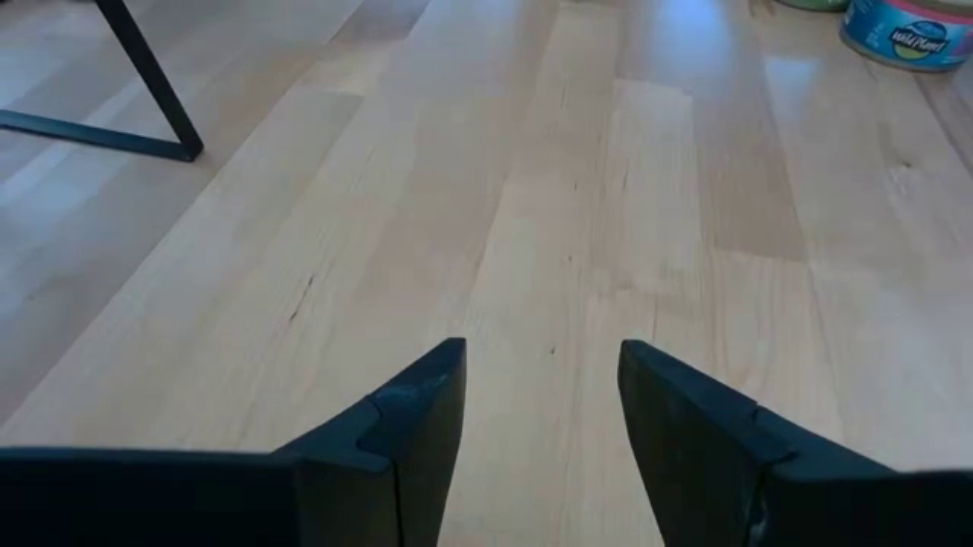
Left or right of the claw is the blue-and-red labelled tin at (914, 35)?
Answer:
right
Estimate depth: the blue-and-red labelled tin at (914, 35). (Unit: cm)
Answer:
29.6
